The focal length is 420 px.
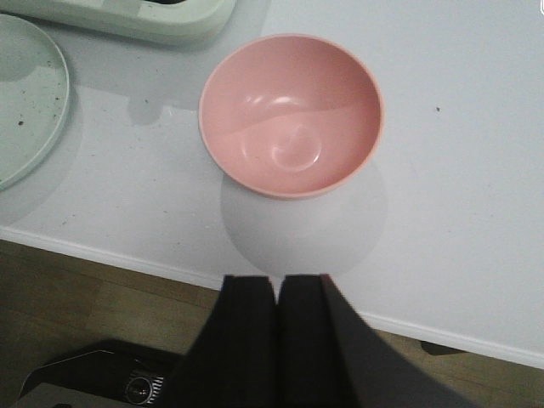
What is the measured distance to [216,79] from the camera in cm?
31.7

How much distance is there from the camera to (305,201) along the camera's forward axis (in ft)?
1.124

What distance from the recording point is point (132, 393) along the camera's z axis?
36.11 inches

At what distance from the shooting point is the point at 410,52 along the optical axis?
0.389m

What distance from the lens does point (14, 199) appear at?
13.67 inches

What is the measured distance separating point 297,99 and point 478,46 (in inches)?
7.09

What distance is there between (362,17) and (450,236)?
0.221 metres

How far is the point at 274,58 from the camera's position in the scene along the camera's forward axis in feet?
1.116

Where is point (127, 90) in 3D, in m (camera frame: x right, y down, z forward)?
(-0.129, -0.094, 0.381)

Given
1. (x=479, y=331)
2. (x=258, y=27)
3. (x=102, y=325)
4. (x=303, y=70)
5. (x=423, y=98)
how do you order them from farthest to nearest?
(x=102, y=325) > (x=258, y=27) > (x=423, y=98) > (x=303, y=70) > (x=479, y=331)

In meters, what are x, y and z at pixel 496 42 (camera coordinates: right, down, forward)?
(0.210, -0.141, 0.391)

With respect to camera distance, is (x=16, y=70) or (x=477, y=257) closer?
(x=477, y=257)

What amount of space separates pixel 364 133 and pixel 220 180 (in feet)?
0.402

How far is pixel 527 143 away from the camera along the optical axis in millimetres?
356

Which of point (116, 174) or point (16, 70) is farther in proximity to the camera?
point (16, 70)

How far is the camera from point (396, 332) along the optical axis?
31.0cm

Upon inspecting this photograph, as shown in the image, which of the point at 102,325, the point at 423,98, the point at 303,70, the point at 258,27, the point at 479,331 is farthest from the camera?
the point at 102,325

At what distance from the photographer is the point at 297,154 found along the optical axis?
0.345m

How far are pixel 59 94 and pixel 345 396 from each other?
0.382 meters

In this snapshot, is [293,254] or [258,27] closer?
[293,254]

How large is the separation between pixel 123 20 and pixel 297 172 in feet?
0.611

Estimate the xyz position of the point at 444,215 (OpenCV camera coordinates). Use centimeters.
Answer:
(14.1, 1.7, 33.7)

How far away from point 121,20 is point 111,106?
7.4cm
